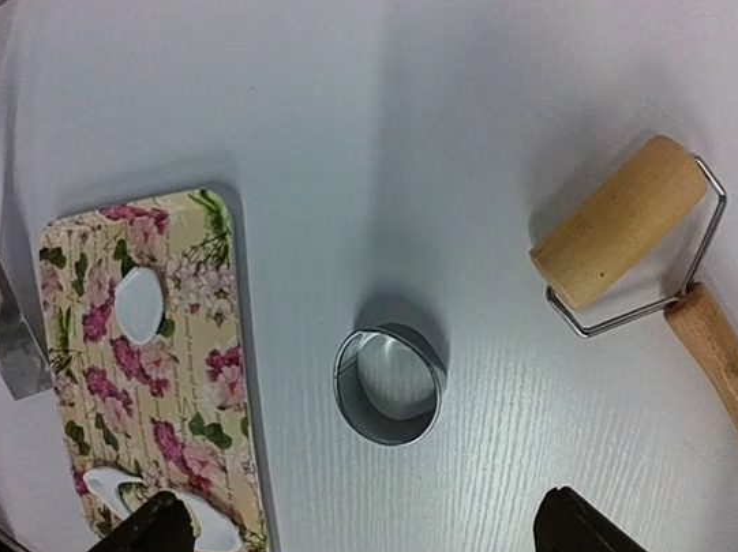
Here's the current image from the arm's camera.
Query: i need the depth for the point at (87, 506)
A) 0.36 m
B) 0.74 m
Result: A) 0.36 m
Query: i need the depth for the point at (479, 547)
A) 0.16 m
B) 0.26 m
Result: B) 0.26 m
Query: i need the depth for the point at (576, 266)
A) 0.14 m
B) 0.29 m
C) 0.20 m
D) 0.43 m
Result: C) 0.20 m
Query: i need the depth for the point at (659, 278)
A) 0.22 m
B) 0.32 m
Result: A) 0.22 m
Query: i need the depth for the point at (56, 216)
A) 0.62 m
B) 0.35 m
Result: B) 0.35 m
